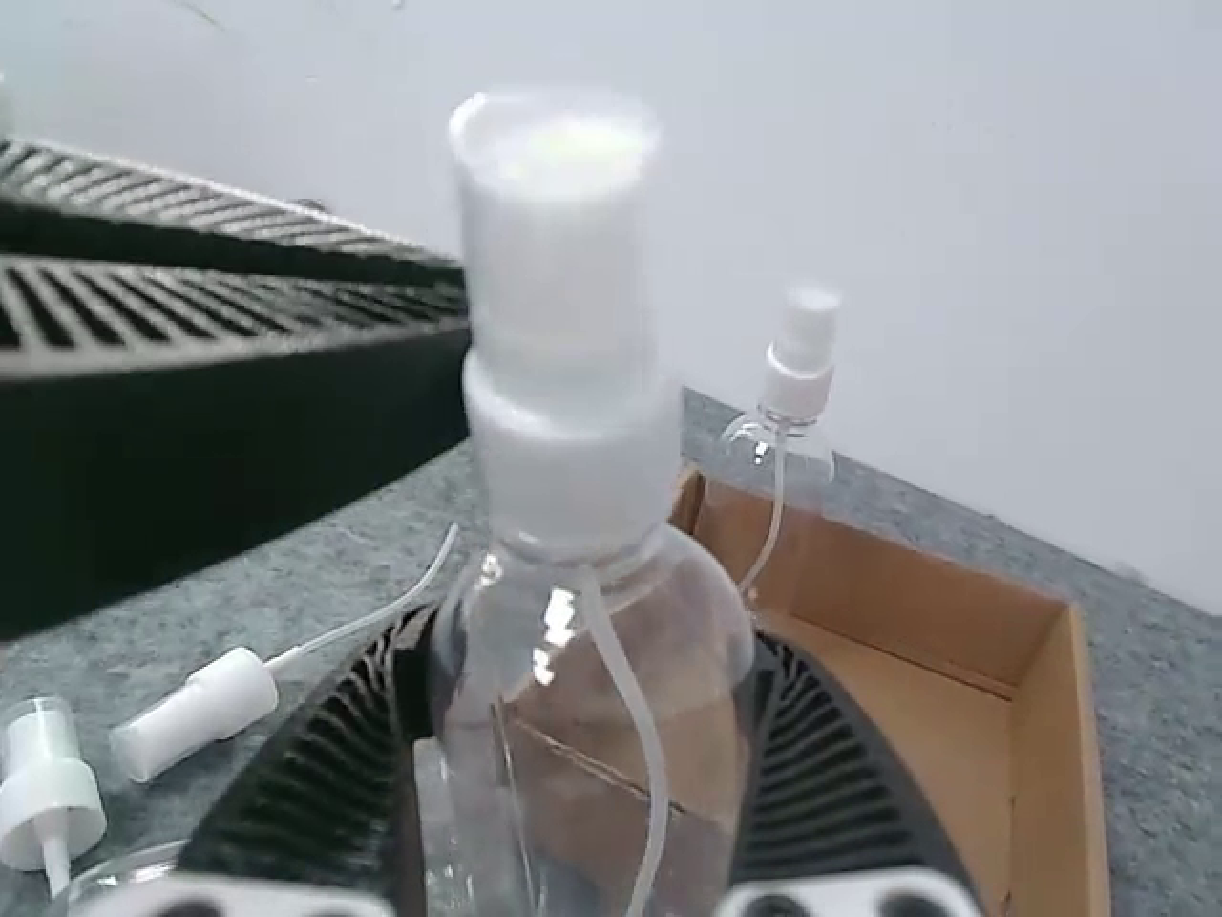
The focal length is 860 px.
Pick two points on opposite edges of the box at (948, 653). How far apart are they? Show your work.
Real span ≈ 14.0 cm
Edge pixels: (851, 528), (1107, 857)
Span in pixels = √((1107 − 851)² + (857 − 528)²) = 417 px
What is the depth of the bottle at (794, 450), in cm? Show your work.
Real span ≈ 3.8 cm
Edge pixels: (726, 427), (833, 464)
Span in pixels = √((833 − 726)² + (464 − 427)²) = 113 px
Distance from the camera = focal length × real span ÷ span in pixels = 860 × 3.8 ÷ 113 = 28.9 cm
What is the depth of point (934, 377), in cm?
46.6
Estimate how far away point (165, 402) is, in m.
0.06
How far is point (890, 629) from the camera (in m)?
0.34
